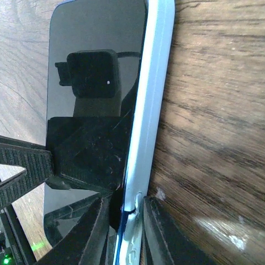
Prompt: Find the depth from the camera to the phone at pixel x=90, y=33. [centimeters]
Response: roughly 10.2 cm

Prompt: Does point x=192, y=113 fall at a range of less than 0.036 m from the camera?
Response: no

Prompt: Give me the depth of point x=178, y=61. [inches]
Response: roughly 3.1 in

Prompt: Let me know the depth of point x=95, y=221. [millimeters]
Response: roughly 69 mm

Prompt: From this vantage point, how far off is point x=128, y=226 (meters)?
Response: roughly 0.094 m

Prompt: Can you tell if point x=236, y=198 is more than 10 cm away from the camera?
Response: no

